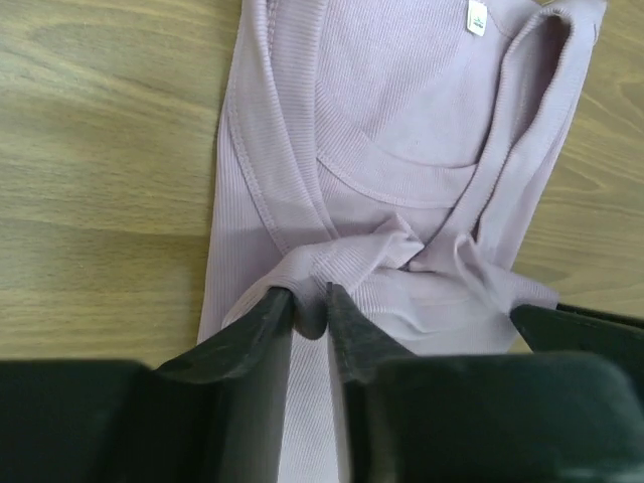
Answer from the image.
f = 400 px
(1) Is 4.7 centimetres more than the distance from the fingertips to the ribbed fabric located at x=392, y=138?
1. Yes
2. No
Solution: 2
